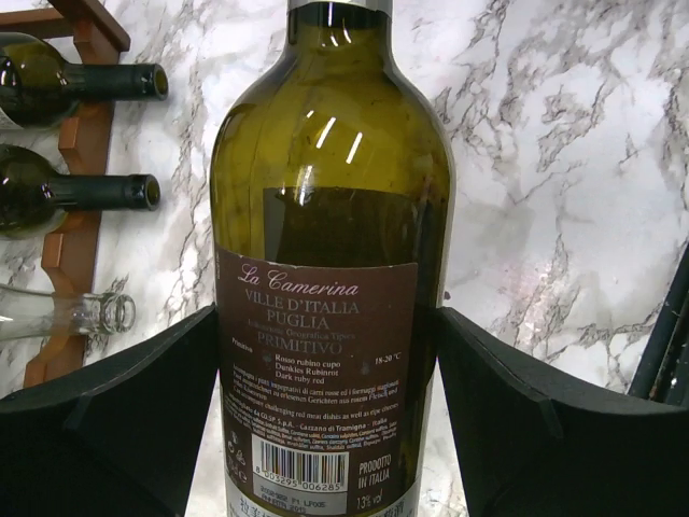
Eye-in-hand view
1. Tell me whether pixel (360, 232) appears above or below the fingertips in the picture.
above
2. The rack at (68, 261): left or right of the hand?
left
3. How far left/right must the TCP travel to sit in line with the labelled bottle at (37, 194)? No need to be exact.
left 23 centimeters
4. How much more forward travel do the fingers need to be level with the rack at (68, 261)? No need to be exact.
approx. 13 centimeters
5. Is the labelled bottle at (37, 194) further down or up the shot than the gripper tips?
up
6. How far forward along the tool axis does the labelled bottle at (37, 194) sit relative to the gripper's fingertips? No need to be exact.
approx. 16 centimeters
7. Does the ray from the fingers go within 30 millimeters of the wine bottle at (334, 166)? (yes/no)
no
